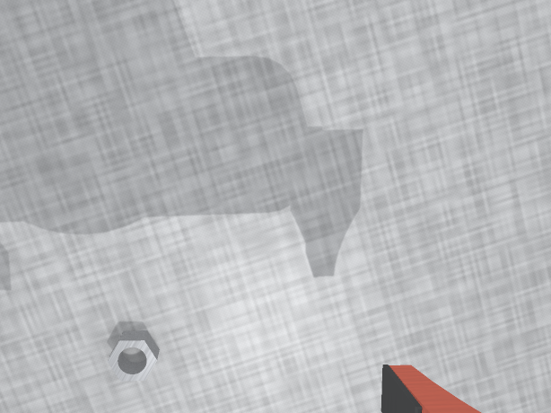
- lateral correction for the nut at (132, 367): Left.
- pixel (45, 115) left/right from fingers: Left: 2 inches.
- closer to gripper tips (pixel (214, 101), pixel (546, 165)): Pixel (214, 101).
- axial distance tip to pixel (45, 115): 2 inches.
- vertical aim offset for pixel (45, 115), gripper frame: Up: 3 inches.
